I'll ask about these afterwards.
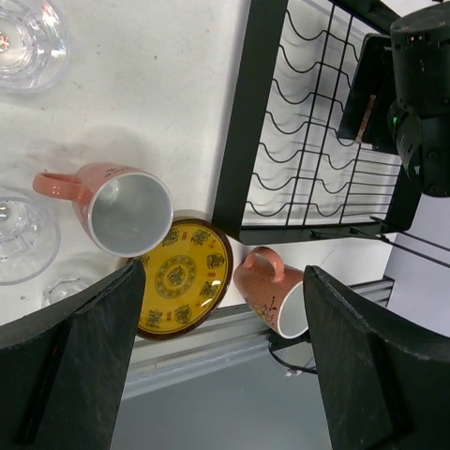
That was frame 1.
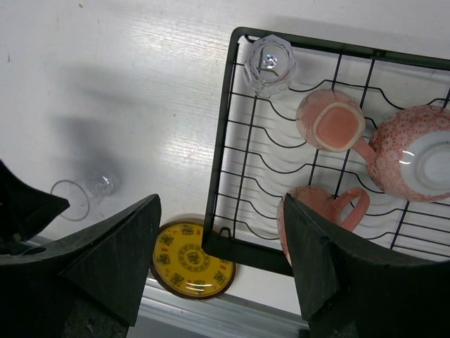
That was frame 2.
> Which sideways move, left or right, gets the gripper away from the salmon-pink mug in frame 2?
left
